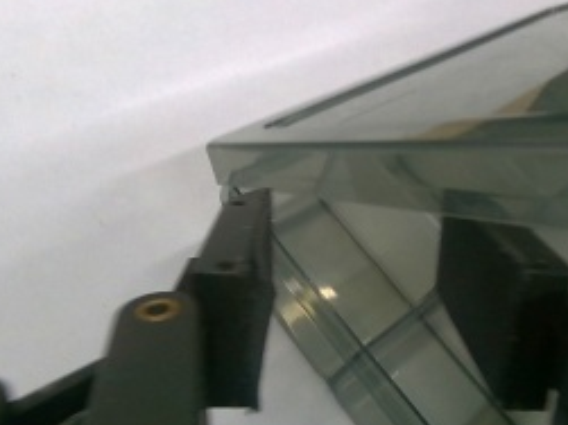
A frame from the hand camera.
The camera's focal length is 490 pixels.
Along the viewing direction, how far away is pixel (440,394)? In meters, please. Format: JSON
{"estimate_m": 0.167}
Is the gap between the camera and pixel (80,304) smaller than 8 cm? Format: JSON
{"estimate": false}
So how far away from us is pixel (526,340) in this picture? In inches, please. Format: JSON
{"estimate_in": 3.0}
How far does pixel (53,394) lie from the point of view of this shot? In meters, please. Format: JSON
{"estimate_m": 0.068}
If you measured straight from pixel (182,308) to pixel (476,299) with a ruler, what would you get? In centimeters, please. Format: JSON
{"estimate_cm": 5.3}
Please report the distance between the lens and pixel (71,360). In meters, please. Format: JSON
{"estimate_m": 0.152}
